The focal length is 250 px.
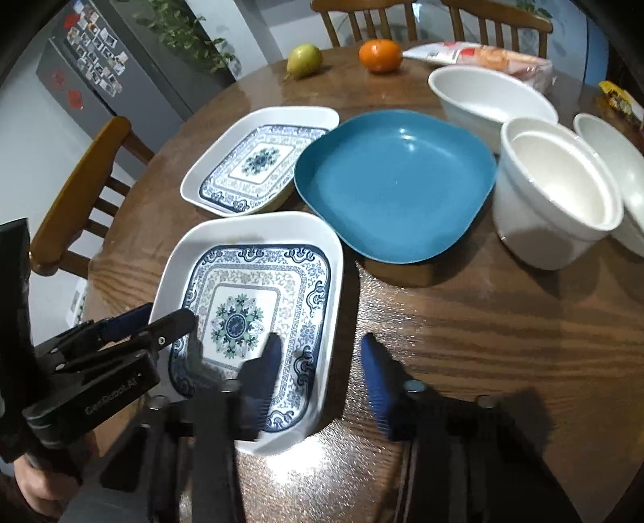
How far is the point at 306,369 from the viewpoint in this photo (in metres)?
0.131

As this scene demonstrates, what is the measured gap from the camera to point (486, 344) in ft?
0.358

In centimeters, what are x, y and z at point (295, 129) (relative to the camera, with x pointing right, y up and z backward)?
(-2.6, 15.6, -23.2)

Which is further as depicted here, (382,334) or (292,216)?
(292,216)

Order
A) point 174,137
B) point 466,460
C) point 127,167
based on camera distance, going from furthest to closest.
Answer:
point 127,167, point 174,137, point 466,460

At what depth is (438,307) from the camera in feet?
0.413

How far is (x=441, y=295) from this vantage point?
0.420ft

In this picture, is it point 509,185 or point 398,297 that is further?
point 398,297

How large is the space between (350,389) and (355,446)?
3.3 centimetres

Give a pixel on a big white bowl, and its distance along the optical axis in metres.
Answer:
(483, 93), 0.153 metres

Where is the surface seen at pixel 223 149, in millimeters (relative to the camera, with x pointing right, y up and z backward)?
(-112, 147, -248)

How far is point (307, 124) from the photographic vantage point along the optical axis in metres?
0.225

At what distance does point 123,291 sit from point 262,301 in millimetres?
206

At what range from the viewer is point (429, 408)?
67 millimetres

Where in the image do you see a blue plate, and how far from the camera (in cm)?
(394,180), 16.4 cm

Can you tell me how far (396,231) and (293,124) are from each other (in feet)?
0.594

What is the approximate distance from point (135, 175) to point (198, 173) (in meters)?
1.637

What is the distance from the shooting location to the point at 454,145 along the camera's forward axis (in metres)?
0.148

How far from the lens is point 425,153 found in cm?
16.4
